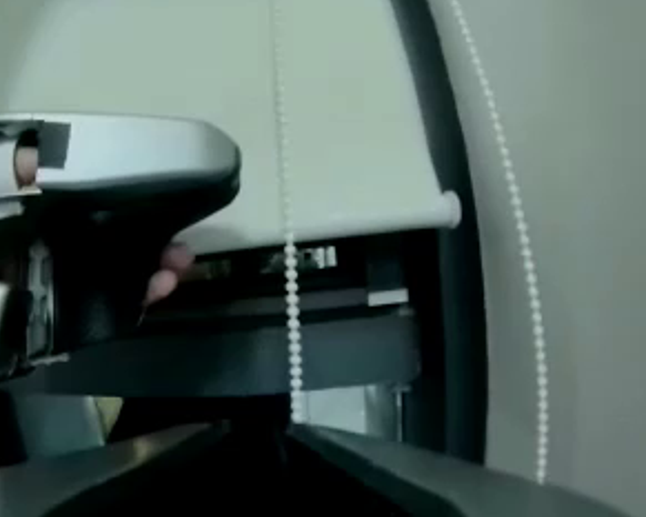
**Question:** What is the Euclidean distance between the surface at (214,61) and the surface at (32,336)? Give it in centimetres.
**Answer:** 22.0 cm

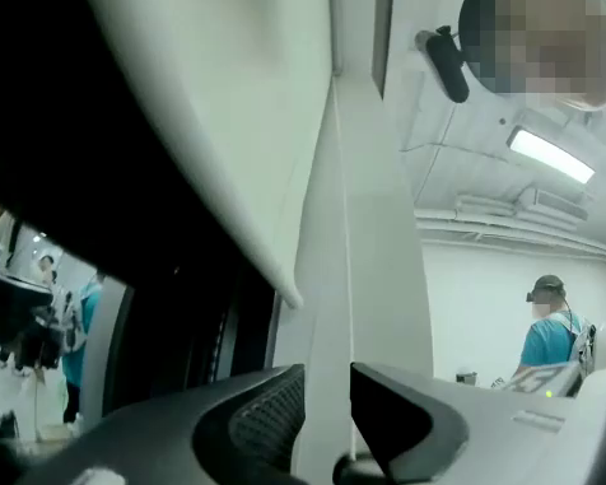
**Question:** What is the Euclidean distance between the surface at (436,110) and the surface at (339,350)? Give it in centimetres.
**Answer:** 177.6 cm

